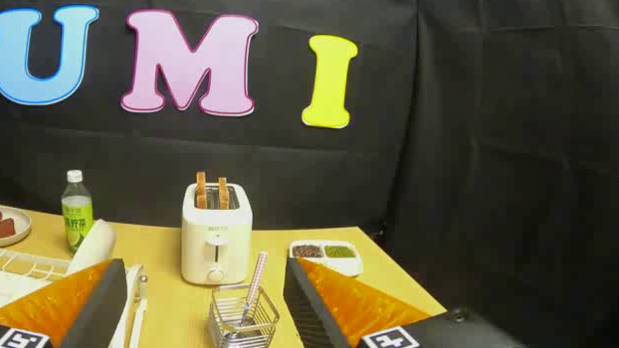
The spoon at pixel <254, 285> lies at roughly 417 millimetres from the camera.
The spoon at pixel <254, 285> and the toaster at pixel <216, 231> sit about 136 millimetres from each other.
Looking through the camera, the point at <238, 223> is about 520 millimetres away.
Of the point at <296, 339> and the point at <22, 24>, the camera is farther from the point at <22, 24>.
